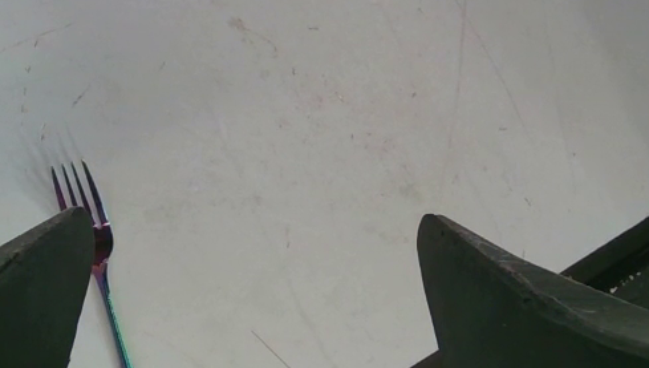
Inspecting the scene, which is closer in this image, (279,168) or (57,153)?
(57,153)

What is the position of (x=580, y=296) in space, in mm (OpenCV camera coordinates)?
(40, 18, 97)

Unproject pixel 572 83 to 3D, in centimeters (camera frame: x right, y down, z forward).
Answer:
(19.8, -8.2, 48.2)

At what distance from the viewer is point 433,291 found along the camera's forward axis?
142mm

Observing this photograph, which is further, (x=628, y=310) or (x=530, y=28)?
(x=530, y=28)

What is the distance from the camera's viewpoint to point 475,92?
1.485 ft

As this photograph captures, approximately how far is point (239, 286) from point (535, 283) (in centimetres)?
29.2

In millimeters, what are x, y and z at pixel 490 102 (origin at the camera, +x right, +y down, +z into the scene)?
(126, -63, 455)

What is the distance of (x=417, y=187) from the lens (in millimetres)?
425

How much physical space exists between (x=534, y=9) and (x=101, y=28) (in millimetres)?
342

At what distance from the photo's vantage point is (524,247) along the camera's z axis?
1.458 ft

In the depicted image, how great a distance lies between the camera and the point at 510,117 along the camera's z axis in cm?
45.9

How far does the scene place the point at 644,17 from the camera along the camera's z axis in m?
0.52

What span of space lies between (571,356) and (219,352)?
0.31 metres

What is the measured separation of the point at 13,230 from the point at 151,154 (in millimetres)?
98

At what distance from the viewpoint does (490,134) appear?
0.45 meters

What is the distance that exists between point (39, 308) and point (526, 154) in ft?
1.34

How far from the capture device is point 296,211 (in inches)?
15.50

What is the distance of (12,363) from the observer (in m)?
0.10

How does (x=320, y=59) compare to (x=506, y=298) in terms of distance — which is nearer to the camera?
(x=506, y=298)

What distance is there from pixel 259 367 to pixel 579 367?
0.31 m

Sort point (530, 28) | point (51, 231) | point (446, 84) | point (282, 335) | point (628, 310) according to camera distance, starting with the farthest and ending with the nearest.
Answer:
point (530, 28)
point (446, 84)
point (282, 335)
point (51, 231)
point (628, 310)

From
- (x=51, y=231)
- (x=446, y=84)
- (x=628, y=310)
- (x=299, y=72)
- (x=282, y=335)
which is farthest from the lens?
(x=446, y=84)
